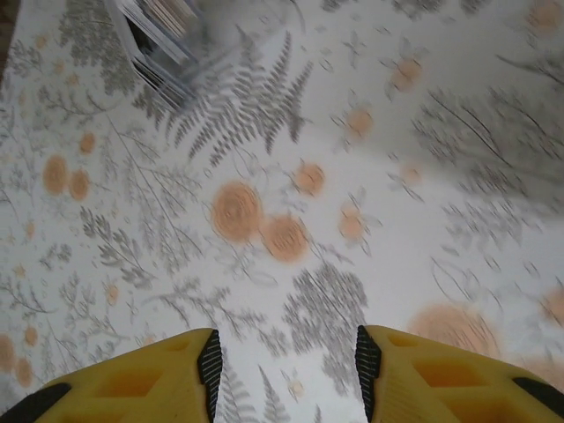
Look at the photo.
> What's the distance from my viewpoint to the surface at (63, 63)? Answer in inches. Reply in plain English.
It's about 13 inches away.
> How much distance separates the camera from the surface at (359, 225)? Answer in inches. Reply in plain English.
Depth: 8 inches.
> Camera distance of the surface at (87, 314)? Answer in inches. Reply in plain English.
Approximately 12 inches.
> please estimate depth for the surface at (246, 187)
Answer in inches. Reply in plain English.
Roughly 9 inches from the viewpoint.
